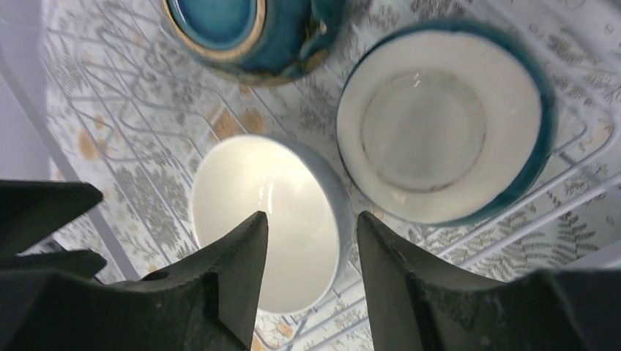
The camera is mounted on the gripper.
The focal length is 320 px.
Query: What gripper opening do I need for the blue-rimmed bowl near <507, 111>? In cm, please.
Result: My estimate is 9.7 cm.
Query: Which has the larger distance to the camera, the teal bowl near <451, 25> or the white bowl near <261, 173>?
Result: It's the white bowl.
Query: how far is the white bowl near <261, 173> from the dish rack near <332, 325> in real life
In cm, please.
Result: Looks like 17.8 cm.
